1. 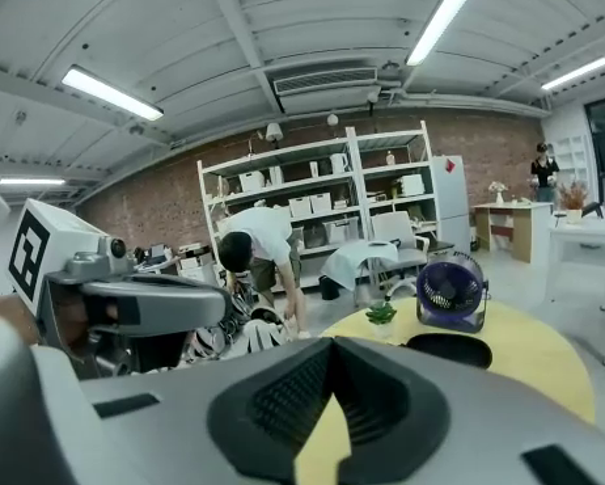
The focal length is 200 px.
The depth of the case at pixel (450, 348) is 0.3 m.
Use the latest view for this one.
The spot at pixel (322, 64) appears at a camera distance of 1.9 m.
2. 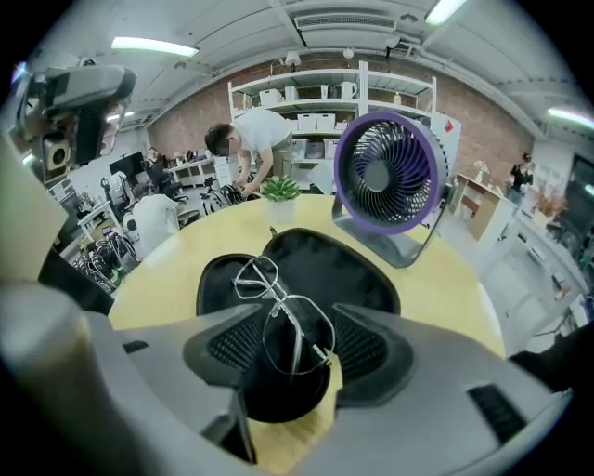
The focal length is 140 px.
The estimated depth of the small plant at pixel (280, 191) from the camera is 0.2 m.
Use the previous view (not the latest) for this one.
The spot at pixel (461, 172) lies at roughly 2.0 m from the camera.
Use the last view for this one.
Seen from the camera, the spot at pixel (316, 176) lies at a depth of 1.3 m.
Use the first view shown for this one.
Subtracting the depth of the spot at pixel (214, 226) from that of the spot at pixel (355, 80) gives -0.7 m.
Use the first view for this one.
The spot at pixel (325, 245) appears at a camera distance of 2.4 m.
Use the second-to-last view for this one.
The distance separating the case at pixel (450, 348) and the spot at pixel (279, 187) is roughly 2.3 m.
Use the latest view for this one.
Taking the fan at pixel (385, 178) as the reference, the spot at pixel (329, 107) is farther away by 1.5 m.
